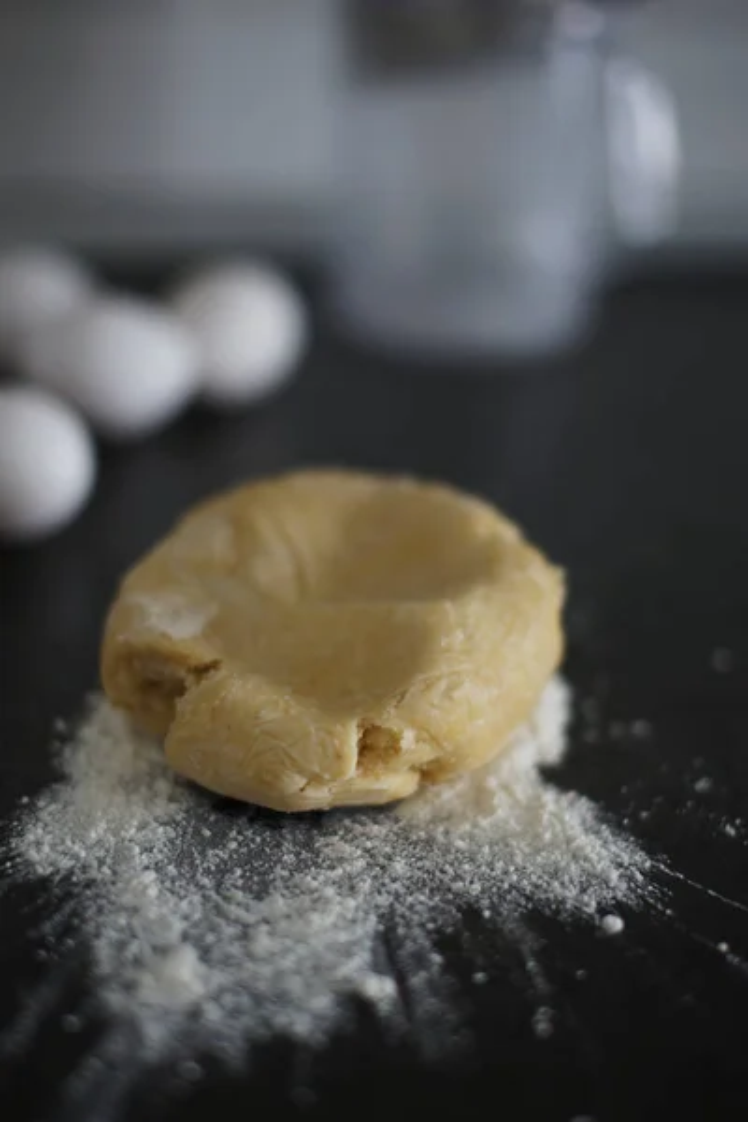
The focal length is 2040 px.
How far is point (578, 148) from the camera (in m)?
0.76
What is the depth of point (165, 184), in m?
0.85
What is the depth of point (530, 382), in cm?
74.1
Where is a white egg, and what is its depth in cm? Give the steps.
Location: (116, 363)
Edges: (27, 343), (195, 382)
Size in pixels = √((195 - 27)² + (382 - 343)²) = 172 px
Physical size ≈ 5.7 cm
Distance = focal length × physical size / size in pixels = 2040 × 5.7 / 172 = 67.6 cm
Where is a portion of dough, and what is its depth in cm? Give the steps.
Location: (335, 640)
Edges: (103, 662), (560, 614)
Size in pixels = √((560 - 103)² + (662 - 614)²) = 460 px
Physical size ≈ 11.7 cm
Distance = focal length × physical size / size in pixels = 2040 × 11.7 / 460 = 51.9 cm
